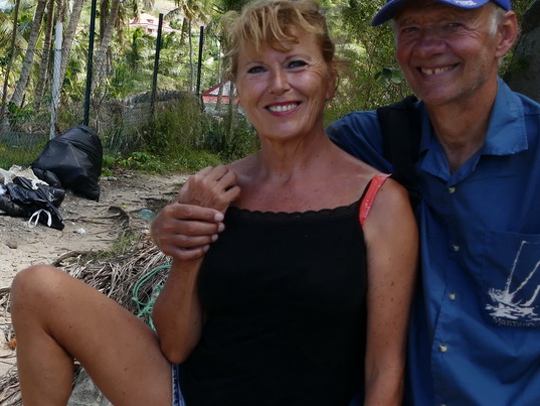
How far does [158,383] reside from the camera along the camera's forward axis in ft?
7.14

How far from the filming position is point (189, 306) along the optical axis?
2.09 m

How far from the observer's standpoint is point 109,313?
2152 mm

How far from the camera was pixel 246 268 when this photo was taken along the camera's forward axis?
2009 millimetres

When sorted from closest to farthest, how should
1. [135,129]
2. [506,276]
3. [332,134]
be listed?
[506,276] < [332,134] < [135,129]

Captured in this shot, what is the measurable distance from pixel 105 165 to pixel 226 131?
304 centimetres

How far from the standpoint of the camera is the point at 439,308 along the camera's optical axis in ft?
6.29

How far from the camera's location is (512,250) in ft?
6.22

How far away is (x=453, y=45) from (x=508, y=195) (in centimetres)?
34

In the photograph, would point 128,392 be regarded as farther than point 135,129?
No

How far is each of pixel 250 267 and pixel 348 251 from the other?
22 cm

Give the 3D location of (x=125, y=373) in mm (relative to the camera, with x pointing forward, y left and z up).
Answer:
(2165, 360, -425)

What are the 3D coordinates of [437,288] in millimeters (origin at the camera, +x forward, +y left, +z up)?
(1937, -350, -183)

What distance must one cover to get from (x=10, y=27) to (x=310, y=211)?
32.7 m

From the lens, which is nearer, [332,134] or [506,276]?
[506,276]

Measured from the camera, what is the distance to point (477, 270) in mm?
1924

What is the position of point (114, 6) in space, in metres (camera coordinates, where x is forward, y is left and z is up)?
(23.01, 4.06, 5.10)

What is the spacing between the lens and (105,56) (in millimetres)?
18078

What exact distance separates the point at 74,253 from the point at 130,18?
23788 millimetres

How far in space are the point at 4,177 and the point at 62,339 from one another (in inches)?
303

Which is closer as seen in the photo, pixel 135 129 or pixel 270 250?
pixel 270 250

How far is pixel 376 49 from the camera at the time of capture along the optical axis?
8.93 m

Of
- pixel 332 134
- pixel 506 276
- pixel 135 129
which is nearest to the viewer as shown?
pixel 506 276
